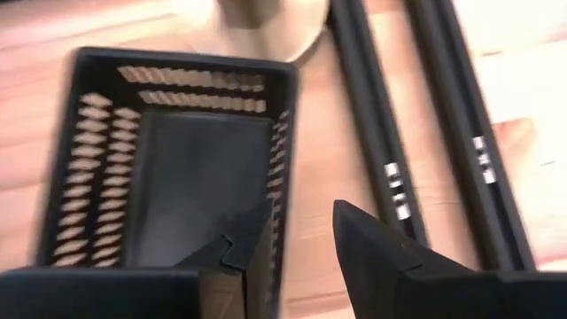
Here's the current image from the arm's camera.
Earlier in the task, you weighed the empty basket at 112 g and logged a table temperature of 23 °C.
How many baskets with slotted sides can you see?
One
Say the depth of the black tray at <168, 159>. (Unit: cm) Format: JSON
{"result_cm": 18.7}
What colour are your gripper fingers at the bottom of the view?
Black
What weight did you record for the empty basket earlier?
112 g
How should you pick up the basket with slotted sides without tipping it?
Grip its rim and keep it level.
